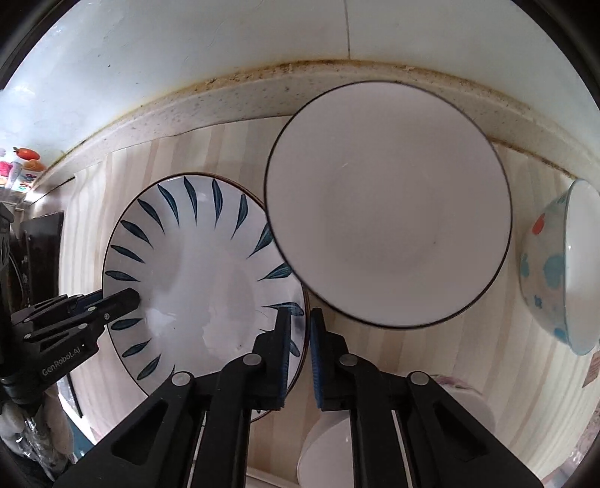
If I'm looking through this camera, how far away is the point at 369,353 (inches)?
5.4in
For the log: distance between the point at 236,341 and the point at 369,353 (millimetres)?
89mm
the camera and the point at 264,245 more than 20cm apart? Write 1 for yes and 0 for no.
0
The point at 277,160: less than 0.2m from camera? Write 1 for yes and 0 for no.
1
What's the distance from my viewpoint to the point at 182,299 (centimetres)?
15.8cm
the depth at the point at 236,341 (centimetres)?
14.7cm
